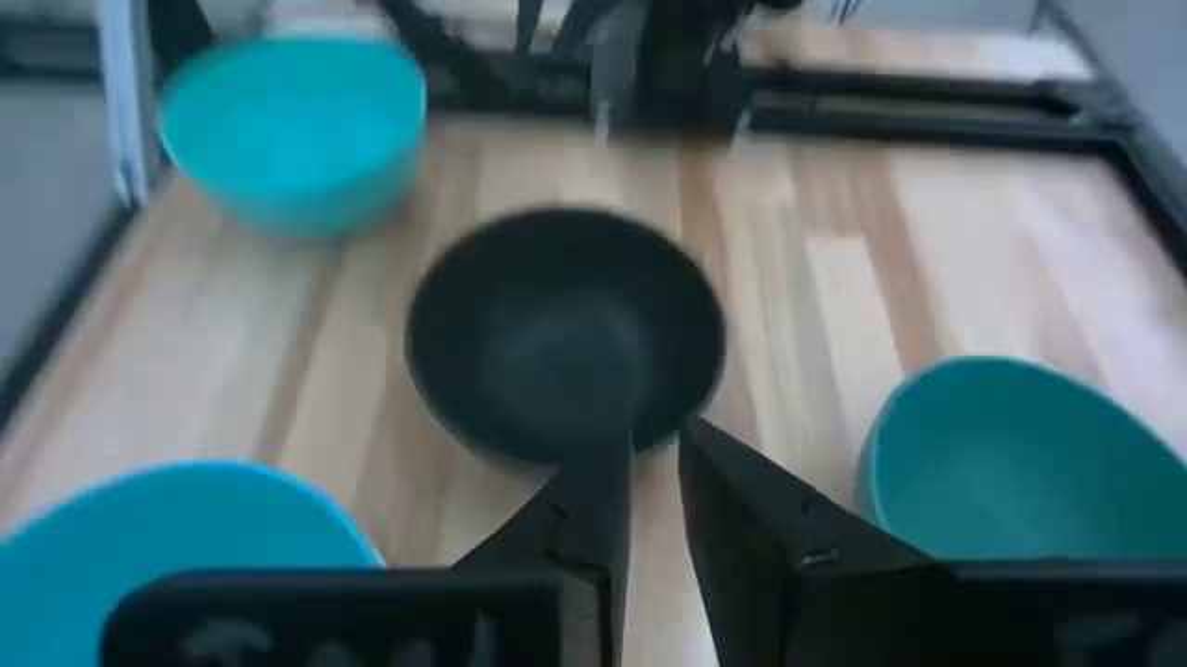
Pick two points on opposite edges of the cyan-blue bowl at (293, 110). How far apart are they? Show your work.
Actual size ≈ 14.0 cm
Opposite edges: (162, 136), (421, 136)
Size in the image = 421 − 162 = 259 px
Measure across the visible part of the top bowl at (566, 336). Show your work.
Actual size ≈ 15.4 cm
Opposite edges: (409, 359), (720, 307)
Size in the image = √((720 − 409)² + (359 − 307)²) = 315 px
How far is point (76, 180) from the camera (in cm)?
41.2
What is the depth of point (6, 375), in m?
0.327
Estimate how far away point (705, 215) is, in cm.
42.8
